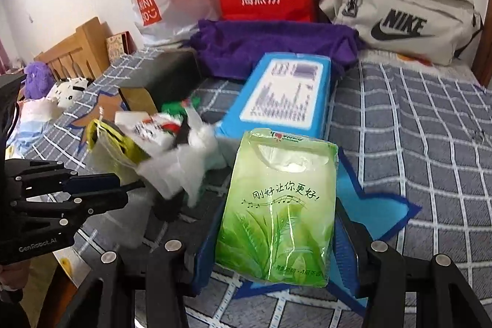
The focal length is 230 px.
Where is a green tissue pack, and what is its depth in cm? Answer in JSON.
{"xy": [278, 216], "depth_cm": 9.6}
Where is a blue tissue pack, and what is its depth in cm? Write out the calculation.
Position in the image: (285, 93)
Opposite edges: (239, 94), (328, 99)
Size in the image = √((328 - 239)² + (99 - 94)²) = 89 px
Real size ≈ 9.0 cm
Depth = focal length · real size / size in the image = 230 · 9.0 / 89 = 23.3 cm
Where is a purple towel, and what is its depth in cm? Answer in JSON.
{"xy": [230, 47], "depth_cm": 42.1}
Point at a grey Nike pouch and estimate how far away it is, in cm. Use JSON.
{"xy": [401, 15], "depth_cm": 34.3}
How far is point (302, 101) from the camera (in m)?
0.21
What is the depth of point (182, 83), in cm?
31.7
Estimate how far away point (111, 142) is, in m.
0.17
